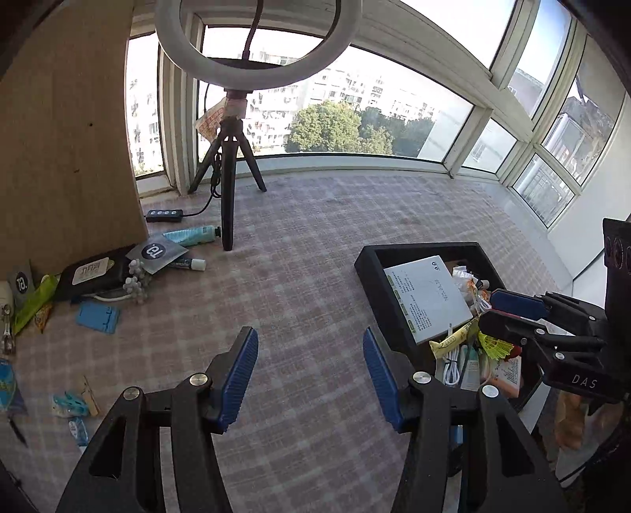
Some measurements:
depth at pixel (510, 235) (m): 0.664
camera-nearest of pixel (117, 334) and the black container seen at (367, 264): pixel (117, 334)
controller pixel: (164, 215)
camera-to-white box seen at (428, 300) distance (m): 0.318
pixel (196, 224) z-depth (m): 0.361
